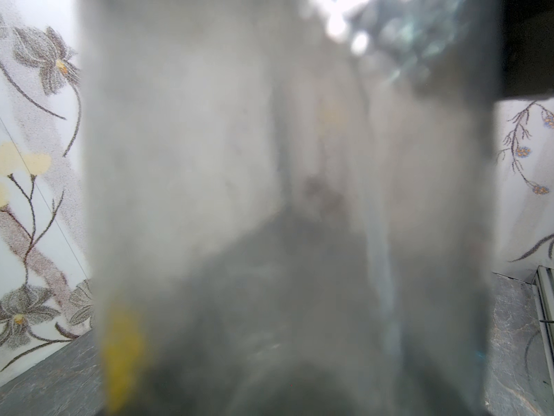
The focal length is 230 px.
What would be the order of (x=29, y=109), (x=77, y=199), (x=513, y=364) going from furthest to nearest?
1. (x=77, y=199)
2. (x=29, y=109)
3. (x=513, y=364)

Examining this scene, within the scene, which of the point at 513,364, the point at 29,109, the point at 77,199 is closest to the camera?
the point at 513,364

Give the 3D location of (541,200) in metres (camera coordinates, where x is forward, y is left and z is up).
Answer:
(0.455, -0.578, 0.015)

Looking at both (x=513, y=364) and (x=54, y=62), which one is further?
(x=54, y=62)

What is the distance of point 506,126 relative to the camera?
1.494 ft

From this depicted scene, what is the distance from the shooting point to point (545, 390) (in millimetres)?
304

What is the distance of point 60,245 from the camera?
0.469 m

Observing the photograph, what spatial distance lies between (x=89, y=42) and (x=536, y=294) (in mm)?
981

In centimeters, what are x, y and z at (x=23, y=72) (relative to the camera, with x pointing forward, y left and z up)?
(39.9, 39.4, 19.8)

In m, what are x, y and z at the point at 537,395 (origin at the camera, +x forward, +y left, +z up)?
(0.299, -0.371, -0.251)

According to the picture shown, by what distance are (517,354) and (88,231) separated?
2.620 ft

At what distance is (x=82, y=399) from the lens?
0.370m

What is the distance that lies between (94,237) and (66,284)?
111 mm

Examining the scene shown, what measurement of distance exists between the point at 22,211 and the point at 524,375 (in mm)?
837

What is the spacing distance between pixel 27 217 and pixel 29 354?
0.225 meters

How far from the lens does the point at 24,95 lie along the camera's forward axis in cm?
40.3

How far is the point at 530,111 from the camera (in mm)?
426

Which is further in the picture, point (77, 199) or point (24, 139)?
point (77, 199)

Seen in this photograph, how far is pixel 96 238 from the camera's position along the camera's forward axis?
461mm

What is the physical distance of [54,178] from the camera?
0.447 meters

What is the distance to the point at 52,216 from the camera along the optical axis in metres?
0.454

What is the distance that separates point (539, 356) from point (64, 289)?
849 mm
